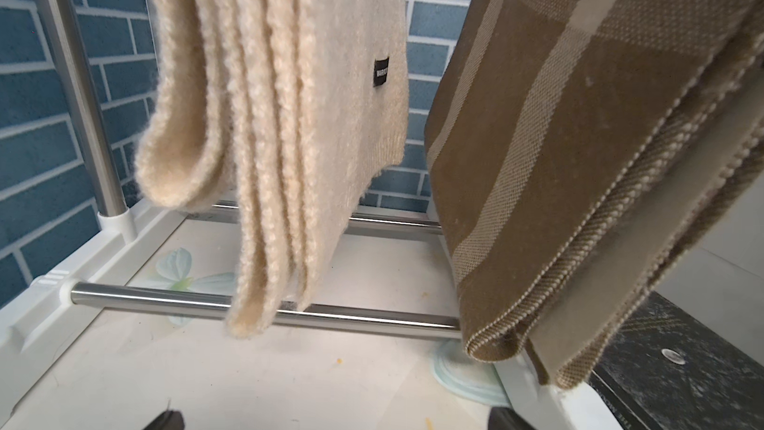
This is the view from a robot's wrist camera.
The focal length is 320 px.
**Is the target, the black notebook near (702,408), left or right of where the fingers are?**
Right, that's it.

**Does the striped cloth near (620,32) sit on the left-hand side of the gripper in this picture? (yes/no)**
no

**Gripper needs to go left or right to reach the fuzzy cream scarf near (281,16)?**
I'd say left.

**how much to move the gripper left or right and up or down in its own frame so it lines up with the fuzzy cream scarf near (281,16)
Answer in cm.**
Move the gripper 1.5 cm left and 9.9 cm up.

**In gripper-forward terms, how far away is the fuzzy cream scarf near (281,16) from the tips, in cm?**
Around 4.0 cm forward.

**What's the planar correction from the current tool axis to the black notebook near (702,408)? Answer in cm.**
The alignment correction needed for the black notebook near (702,408) in the gripper frame is 27.0 cm right and 12.2 cm down.

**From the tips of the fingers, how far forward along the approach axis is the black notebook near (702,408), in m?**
Approximately 0.091 m.

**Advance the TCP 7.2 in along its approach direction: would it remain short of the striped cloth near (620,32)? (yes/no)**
no

